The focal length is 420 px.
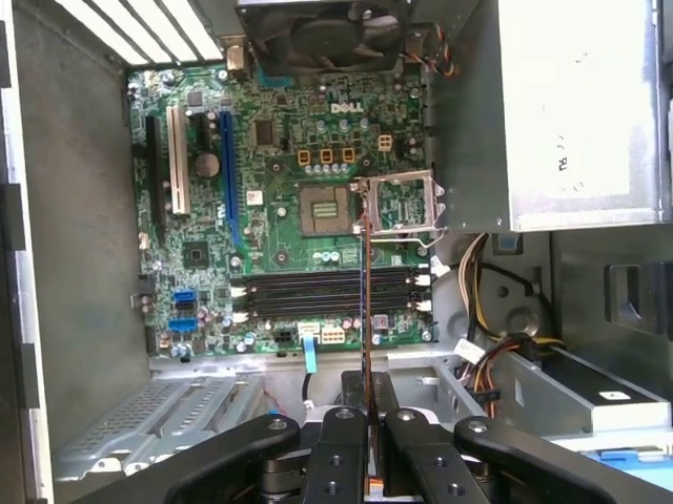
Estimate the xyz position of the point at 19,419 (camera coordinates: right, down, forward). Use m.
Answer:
(-0.153, 0.078, 0.198)

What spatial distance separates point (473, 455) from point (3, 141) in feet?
0.775

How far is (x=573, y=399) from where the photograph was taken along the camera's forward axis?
0.742 ft

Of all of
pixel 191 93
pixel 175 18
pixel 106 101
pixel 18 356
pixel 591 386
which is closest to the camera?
pixel 18 356

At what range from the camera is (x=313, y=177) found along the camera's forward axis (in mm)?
348

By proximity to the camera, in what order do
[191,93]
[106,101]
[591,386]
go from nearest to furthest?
1. [591,386]
2. [106,101]
3. [191,93]

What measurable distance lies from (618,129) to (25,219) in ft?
0.968

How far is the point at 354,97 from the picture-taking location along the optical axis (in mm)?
346

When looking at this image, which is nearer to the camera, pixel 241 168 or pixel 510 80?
pixel 510 80

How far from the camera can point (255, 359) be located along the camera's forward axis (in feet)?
1.201

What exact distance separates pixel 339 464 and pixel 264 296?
10.55 inches

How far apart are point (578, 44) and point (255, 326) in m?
0.292

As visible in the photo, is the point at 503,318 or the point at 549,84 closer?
the point at 549,84

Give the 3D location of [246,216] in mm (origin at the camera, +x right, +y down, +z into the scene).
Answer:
(-77, -34, 350)

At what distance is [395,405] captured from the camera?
0.426ft

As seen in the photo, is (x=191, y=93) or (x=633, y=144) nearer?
(x=633, y=144)

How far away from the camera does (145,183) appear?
348mm

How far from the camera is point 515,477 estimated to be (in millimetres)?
93

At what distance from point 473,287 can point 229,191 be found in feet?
0.721

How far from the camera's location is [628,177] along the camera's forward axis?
207 millimetres

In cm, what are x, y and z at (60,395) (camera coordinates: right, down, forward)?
(-16.8, 8.4, 25.0)

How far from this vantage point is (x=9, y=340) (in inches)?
7.69
